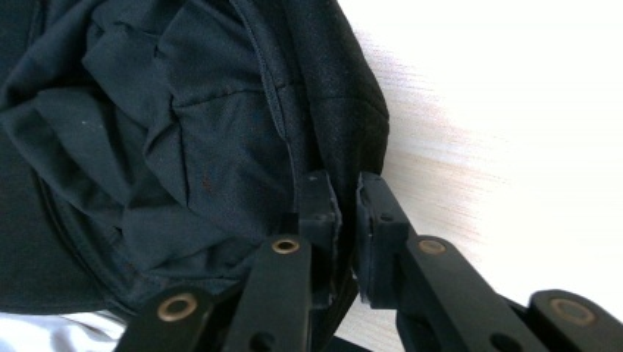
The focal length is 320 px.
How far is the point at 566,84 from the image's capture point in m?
0.135

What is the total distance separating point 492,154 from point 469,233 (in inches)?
1.56

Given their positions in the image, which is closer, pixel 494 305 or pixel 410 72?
pixel 494 305

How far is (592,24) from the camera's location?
0.131 m

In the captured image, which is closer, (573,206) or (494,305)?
(494,305)

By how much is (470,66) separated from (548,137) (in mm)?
46

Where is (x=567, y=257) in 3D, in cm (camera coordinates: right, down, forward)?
(11.6, 3.6, 14.2)

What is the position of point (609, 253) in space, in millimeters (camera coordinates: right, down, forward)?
(129, 33, 137)

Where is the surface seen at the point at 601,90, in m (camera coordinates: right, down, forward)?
(0.121, -0.036, 0.132)

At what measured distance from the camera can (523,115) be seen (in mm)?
142

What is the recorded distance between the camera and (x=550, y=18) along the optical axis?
5.32 inches

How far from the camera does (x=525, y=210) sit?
0.146 meters

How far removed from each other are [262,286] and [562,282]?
5.96 inches

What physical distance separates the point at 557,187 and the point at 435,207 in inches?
2.04

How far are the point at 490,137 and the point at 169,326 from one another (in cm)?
14.9

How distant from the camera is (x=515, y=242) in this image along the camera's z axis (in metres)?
0.148

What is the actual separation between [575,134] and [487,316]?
0.127m

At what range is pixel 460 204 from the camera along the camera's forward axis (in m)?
0.155

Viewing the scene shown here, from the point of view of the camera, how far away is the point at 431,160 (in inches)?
6.19

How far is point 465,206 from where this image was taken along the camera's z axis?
154mm
